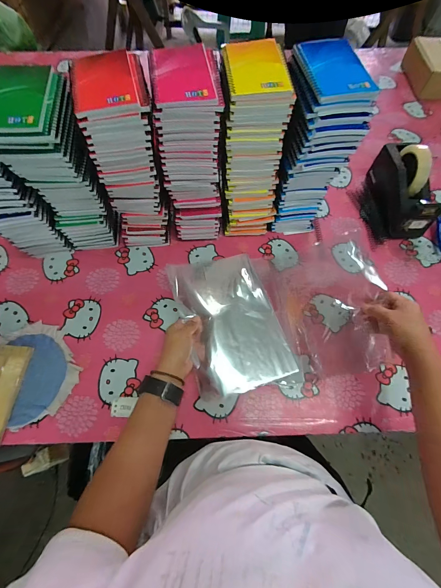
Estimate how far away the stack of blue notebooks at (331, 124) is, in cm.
49.0
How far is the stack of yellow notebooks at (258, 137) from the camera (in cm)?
49.0
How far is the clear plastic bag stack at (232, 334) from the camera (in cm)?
48.6
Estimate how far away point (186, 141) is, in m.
0.436
